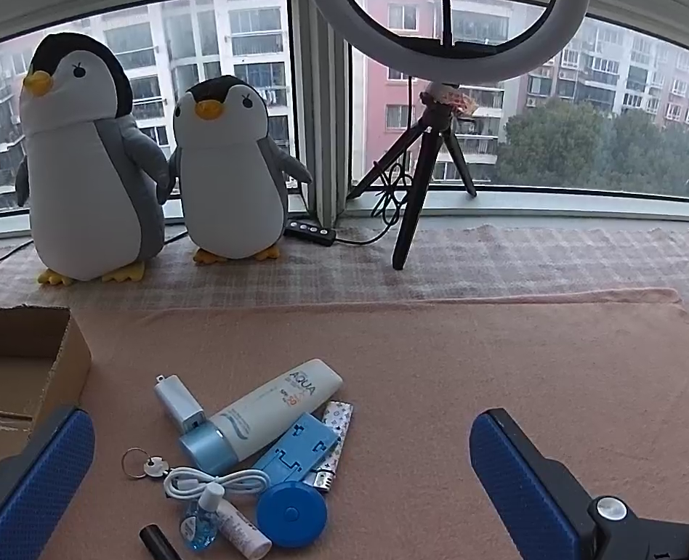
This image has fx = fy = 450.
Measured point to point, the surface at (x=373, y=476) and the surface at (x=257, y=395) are 0.11 meters apart.
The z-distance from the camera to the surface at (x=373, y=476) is 0.32 meters.
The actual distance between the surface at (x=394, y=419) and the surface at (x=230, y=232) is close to 0.28 meters.
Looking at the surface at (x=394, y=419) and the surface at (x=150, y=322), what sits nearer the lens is the surface at (x=394, y=419).
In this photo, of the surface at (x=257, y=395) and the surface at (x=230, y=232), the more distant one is the surface at (x=230, y=232).
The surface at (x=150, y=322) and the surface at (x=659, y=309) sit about 0.62 meters from each other.
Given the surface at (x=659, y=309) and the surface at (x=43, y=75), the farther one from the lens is the surface at (x=659, y=309).
